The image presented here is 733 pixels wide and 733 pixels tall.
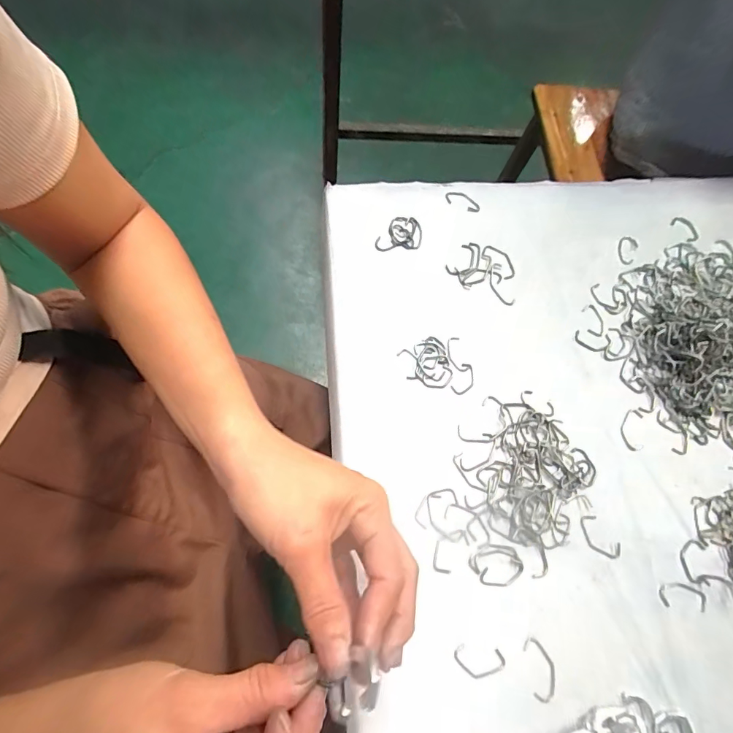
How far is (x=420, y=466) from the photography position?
1.136 ft

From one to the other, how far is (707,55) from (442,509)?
65.4 centimetres

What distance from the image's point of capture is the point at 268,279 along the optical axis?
1386 mm

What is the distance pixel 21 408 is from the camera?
29.4 cm

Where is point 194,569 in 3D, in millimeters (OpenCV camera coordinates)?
(-159, 187, 392)

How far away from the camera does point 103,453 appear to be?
0.312 meters

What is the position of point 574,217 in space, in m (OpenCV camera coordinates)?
(0.220, -0.156, 0.447)

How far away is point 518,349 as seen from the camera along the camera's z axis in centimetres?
39.5

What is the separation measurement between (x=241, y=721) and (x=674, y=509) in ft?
1.154

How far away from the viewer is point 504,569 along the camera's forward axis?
32.1 centimetres

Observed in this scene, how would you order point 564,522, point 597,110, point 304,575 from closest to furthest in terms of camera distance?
1. point 304,575
2. point 564,522
3. point 597,110

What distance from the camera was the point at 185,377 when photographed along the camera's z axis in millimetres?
237

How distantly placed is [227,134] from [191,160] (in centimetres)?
20.5

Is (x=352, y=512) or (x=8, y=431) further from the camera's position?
(x=8, y=431)

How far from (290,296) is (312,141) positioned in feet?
1.840

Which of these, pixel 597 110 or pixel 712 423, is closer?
pixel 712 423

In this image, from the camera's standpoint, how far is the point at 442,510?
0.336m

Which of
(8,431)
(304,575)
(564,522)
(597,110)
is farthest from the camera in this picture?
(597,110)

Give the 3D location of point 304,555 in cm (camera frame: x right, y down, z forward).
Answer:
(-2.8, 8.4, 18.8)

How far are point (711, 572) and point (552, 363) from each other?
19.9 centimetres

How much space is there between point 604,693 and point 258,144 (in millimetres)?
1818

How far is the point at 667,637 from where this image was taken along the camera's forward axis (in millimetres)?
314

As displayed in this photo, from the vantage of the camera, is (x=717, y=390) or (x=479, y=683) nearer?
(x=479, y=683)
